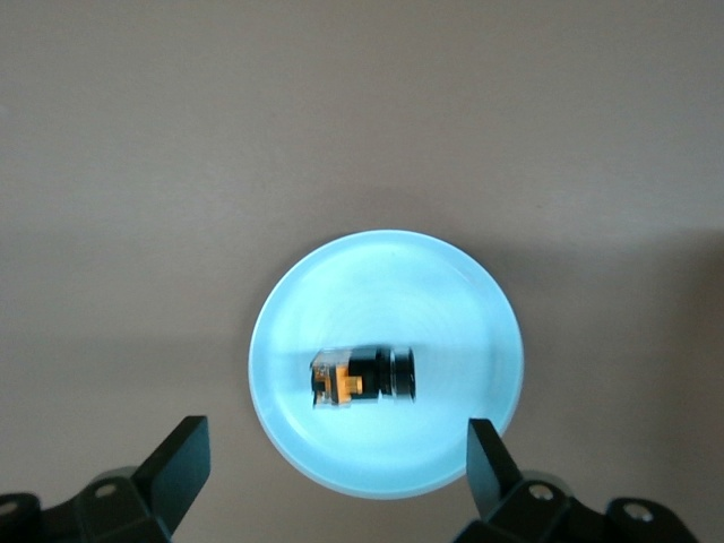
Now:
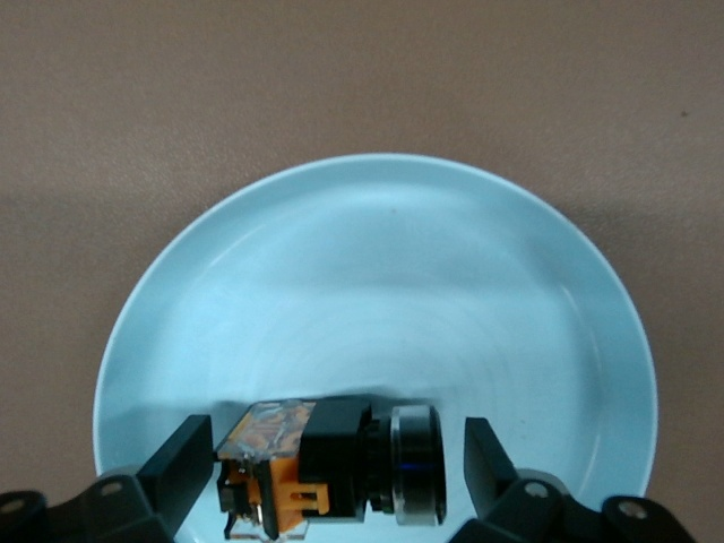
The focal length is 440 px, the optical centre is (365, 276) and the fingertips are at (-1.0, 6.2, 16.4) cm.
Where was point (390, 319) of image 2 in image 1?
[391, 307]
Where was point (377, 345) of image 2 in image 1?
[384, 320]
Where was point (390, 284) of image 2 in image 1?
[391, 290]
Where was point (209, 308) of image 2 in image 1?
[302, 301]
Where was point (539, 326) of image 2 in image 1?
[465, 311]
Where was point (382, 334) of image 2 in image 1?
[387, 314]
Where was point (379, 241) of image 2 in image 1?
[386, 269]
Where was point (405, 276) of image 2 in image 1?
[399, 286]
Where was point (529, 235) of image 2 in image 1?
[460, 268]
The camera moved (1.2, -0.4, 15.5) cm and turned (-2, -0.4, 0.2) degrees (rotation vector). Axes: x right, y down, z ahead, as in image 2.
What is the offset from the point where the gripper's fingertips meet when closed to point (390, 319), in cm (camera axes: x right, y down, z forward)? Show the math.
Same point in image 1: (391, 307)
Lens distortion: small
With the camera's turn undone = (391, 307) rotated by (2, 0.4, -0.2) degrees = (394, 292)
Disparity in y = 292 - 319 = -27 px
Pixels from centre = 292 - 276 = 16 px
Depth = (focal length * move down - pixels from centre * move ahead) / disparity = (440 * (-0.4) - 16 * 15.5) / (-27) = (-176 - 248) / (-27) = -424 / (-27) = 15.7 cm
Right of the camera = (x - centre x) * depth / focal length = (390 - 365) * 15.7 / 440 = 0.9 cm
Down from the camera = (y - centre y) * depth / focal length = (319 - 276) * 15.7 / 440 = 1.5 cm
Offset = (right, down, depth) - fingertips = (0.9, 1.5, 15.7) - (-1.0, 6.2, 16.4) = (1.9, -4.7, -0.7) cm
Is that point where the fingertips would close? no
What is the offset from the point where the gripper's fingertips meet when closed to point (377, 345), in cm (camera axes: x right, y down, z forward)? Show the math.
Same point in image 1: (384, 320)
Lens distortion: small
With the camera's turn undone = (384, 320) rotated by (2, 0.4, -0.2) degrees = (387, 304)
Disparity in y = 304 - 345 = -41 px
Pixels from centre = 304 - 276 = 28 px
Depth = (focal length * move down - pixels from centre * move ahead) / disparity = (440 * (-0.4) - 28 * 15.5) / (-41) = (-176 - 434) / (-41) = -610 / (-41) = 14.9 cm
Right of the camera = (x - centre x) * depth / focal length = (377 - 365) * 14.9 / 440 = 0.4 cm
Down from the camera = (y - centre y) * depth / focal length = (345 - 276) * 14.9 / 440 = 2.3 cm
Offset = (right, down, depth) - fingertips = (0.4, 2.3, 14.9) - (-1.0, 6.2, 16.4) = (1.4, -3.9, -1.5) cm
Is that point where the fingertips would close? no
